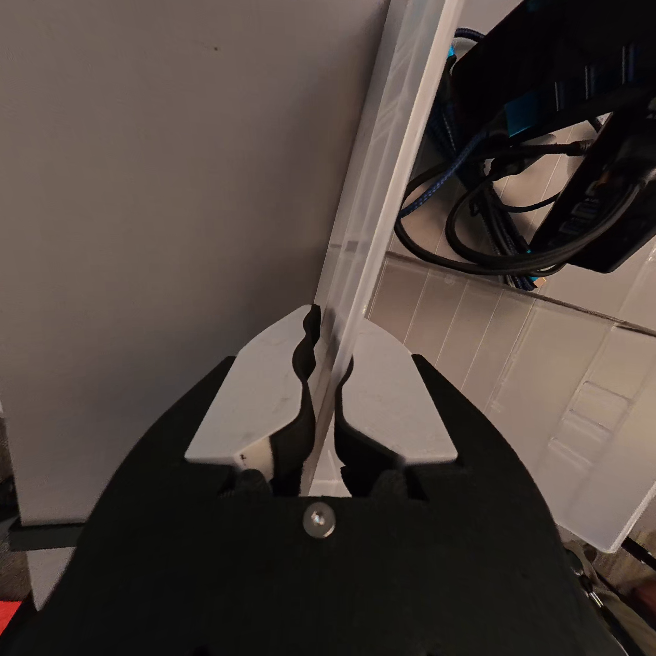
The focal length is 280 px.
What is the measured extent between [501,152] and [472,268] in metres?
0.06

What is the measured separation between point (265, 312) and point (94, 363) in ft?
0.34

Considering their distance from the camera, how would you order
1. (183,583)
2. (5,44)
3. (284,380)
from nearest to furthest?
(183,583) → (284,380) → (5,44)

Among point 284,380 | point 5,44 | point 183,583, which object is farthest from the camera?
point 5,44

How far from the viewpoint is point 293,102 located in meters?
0.15

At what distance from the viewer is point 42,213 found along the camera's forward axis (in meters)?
0.14

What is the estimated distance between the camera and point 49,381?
0.521ft

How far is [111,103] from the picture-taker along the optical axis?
12.9 cm

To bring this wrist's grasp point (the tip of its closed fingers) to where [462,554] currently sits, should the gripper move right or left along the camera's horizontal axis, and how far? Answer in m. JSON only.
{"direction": "right", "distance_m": 0.023}

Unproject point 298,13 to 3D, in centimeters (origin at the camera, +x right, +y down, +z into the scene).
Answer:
(-1.5, -15.5, 13.5)

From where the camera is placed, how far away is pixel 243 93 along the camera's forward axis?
14.0cm

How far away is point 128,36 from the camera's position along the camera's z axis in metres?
0.12

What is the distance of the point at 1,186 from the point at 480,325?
0.29m

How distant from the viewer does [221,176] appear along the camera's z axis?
0.488 feet

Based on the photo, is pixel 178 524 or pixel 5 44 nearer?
pixel 178 524

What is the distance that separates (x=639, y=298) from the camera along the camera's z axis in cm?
19.3

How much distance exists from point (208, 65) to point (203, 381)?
0.15 meters

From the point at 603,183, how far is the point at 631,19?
5.7 cm

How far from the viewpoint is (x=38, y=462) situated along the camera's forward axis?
0.17 meters

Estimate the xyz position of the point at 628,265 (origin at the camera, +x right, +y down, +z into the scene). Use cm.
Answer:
(21.6, -4.5, 19.7)

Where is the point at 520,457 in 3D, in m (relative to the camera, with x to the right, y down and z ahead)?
(0.160, 0.107, 0.228)

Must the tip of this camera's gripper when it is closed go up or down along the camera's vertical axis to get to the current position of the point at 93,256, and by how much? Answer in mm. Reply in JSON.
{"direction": "up", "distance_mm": 29}

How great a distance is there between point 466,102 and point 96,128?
18.2cm

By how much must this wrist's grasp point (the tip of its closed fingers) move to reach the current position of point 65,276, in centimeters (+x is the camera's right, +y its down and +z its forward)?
(-13.8, -1.8, 0.2)

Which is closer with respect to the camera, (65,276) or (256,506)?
(256,506)

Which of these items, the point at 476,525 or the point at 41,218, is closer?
the point at 476,525

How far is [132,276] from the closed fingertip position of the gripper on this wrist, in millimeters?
110
